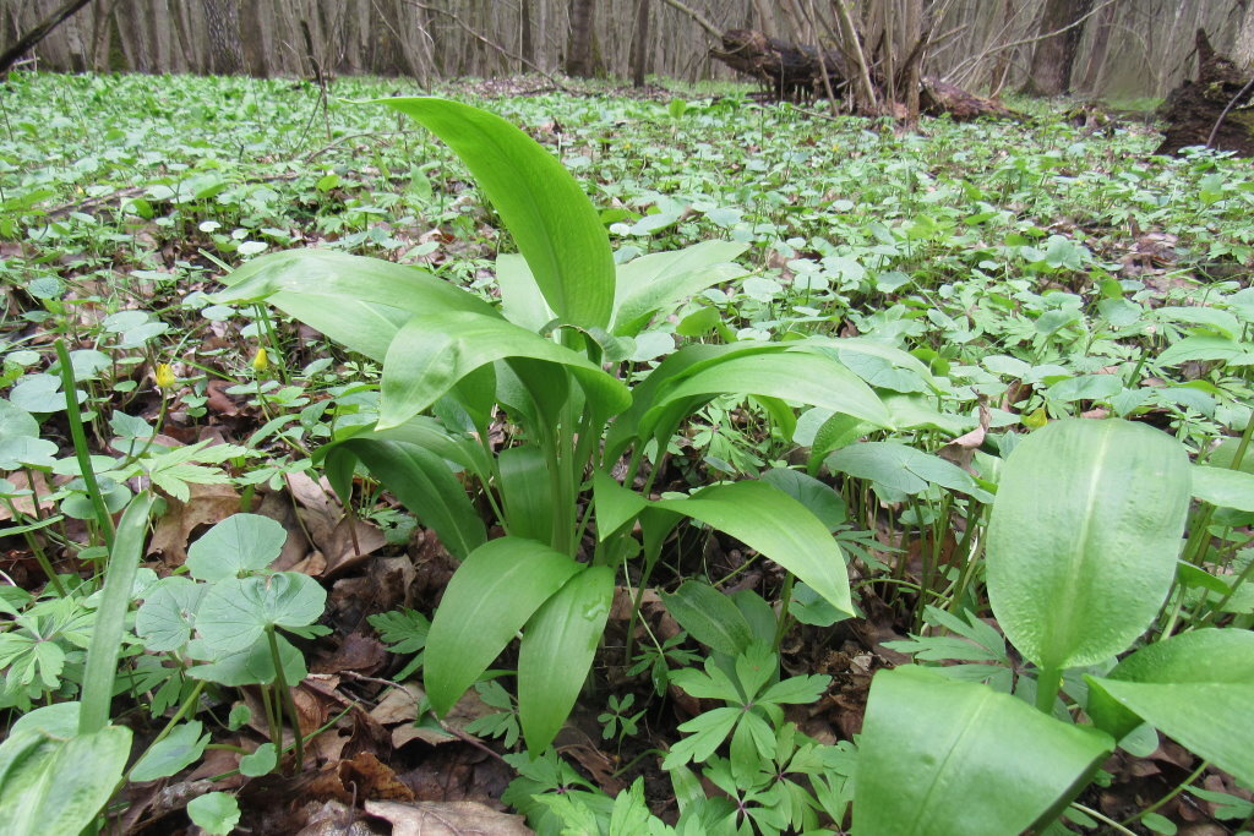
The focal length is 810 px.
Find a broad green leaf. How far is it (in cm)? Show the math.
Pixel: (347, 295)
Edge pixels: (223, 279), (494, 312)
Size in the image = √((494 - 223)² + (312 - 279)²) = 273 px
Physical size ≈ 10.1 cm
Depth = focal length × physical size / size in the image = 810 × 10.1 / 273 = 30.0 cm
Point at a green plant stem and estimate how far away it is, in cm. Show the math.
Pixel: (81, 446)
Edge pixels: (58, 340), (110, 551)
Size in the image = √((110 - 58)² + (551 - 340)²) = 217 px
Physical size ≈ 7.7 cm
Depth = focal length × physical size / size in the image = 810 × 7.7 / 217 = 28.7 cm
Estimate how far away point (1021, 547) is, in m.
0.23
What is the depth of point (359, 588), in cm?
37.9
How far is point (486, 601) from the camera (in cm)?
27.1
